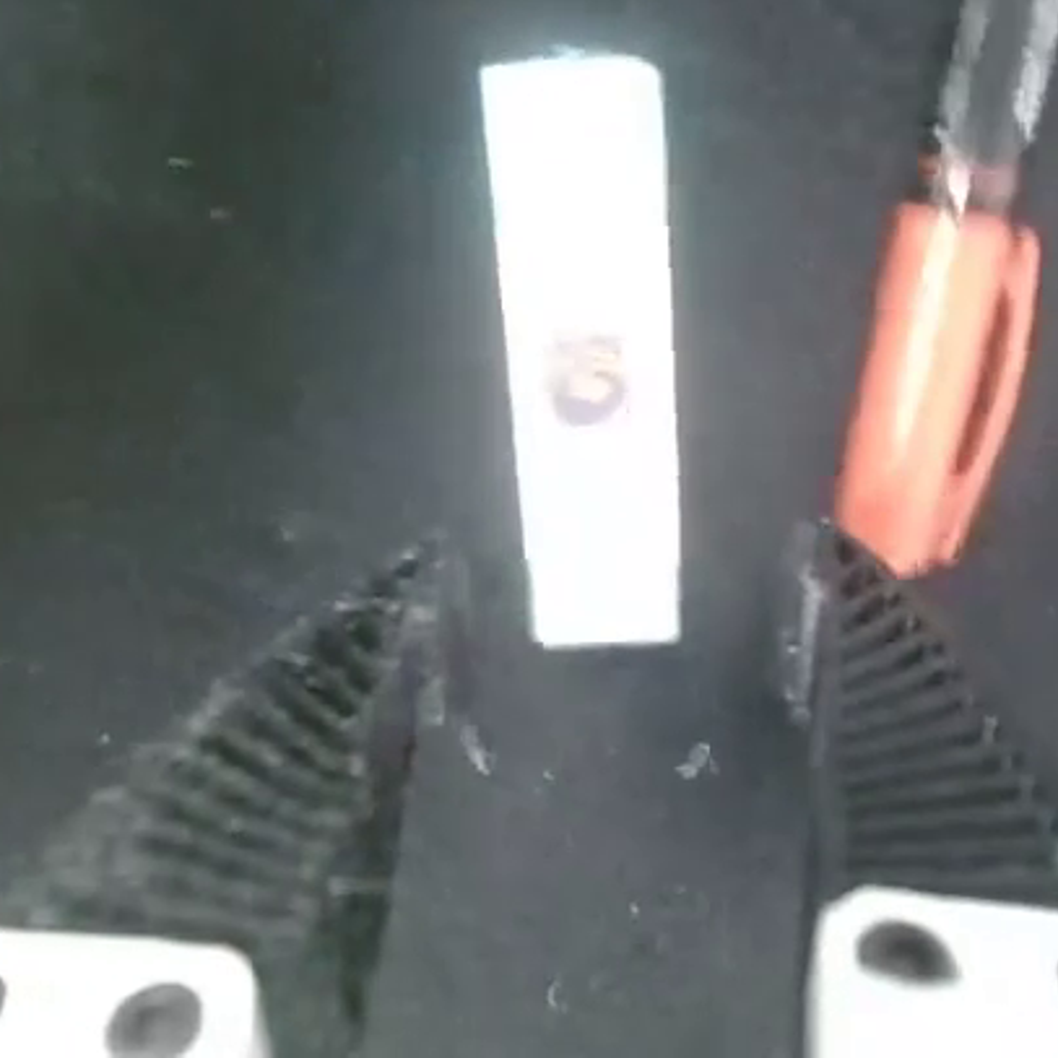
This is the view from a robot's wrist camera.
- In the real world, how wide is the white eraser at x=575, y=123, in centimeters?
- 1.9 centimeters
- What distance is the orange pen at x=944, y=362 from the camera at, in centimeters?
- 13.5 centimeters
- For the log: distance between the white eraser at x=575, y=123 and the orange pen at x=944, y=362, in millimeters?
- 50 millimeters
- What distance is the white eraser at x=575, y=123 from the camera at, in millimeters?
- 126 millimeters
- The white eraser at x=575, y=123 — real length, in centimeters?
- 6.8 centimeters
